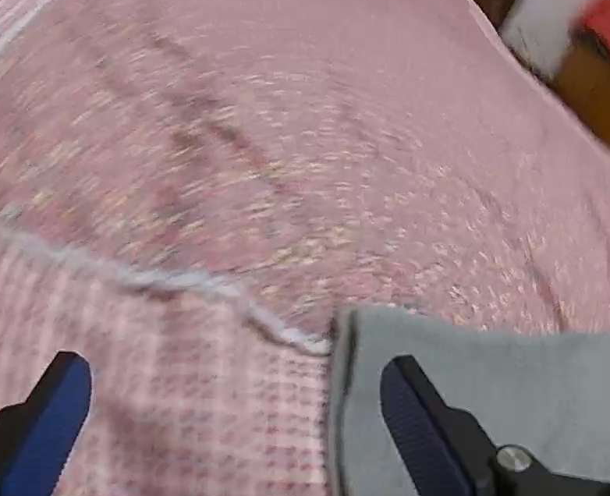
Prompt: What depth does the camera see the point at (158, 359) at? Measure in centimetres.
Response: 15.9 cm

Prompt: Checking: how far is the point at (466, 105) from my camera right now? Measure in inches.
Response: 22.2 in

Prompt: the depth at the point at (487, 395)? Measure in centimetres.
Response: 21.6 cm

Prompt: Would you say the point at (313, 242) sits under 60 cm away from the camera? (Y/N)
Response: Y

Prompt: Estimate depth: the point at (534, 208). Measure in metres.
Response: 0.412 m

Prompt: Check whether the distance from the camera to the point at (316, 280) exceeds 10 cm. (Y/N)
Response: Y

